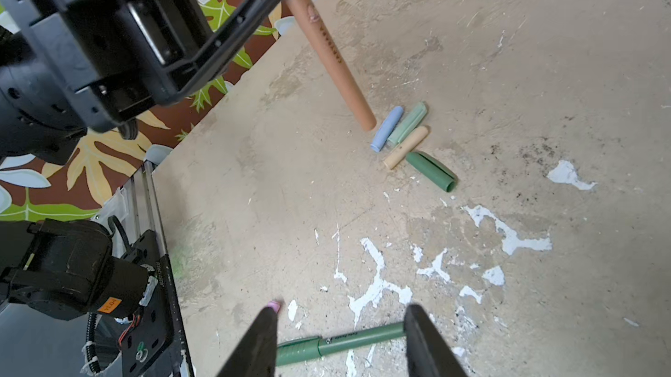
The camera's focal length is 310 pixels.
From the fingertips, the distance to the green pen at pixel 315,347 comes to 209 millimeters.
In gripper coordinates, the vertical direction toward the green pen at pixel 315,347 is down.
